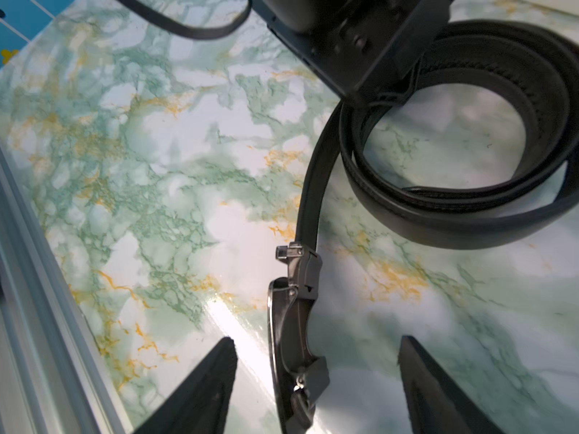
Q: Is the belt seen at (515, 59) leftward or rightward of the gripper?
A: I'd say right.
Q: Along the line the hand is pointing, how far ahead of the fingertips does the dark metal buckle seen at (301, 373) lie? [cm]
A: Close to 1.0 cm.
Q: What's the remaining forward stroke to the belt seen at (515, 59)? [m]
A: 0.110 m in the pointing direction.
